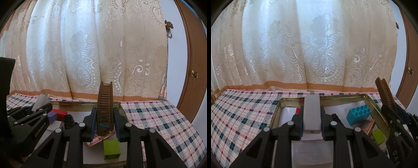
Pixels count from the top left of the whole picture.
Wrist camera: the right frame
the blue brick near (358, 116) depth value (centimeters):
16.4
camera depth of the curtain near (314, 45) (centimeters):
24.1
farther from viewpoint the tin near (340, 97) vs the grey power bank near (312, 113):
tin
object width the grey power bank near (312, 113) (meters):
0.020
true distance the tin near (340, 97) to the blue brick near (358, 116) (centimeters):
8.7
